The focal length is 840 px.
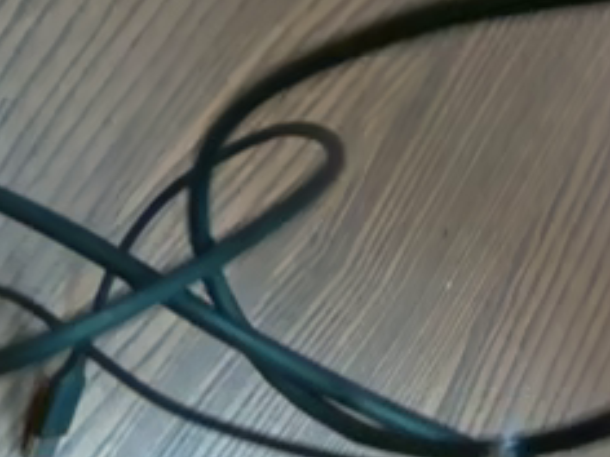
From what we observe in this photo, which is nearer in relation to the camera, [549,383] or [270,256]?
[270,256]

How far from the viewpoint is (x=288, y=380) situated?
36.5cm

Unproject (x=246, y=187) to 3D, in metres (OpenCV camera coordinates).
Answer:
(-0.026, -0.018, 0.361)

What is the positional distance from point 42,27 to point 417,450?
0.807 ft

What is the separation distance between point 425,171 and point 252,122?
9.1cm

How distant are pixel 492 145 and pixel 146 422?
21.5 centimetres

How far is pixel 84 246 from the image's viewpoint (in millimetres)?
321

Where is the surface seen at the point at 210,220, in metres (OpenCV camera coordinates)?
(-0.040, -0.003, 0.352)

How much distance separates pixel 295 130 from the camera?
14.79 inches

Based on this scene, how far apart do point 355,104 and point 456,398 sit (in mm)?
142

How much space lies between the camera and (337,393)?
1.235ft

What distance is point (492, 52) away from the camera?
436mm

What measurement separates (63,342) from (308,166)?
0.438 ft

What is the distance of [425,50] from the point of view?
0.416 meters

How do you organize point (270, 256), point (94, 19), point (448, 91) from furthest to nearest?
point (448, 91)
point (270, 256)
point (94, 19)

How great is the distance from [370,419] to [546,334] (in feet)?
0.350

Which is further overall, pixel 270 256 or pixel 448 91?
pixel 448 91

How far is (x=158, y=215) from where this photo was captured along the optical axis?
0.340 metres

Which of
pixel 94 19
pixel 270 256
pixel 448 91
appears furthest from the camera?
pixel 448 91

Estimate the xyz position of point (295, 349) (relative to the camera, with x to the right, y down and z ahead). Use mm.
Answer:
(-6, 51, 368)

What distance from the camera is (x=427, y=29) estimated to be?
417 mm

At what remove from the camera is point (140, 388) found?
330 millimetres
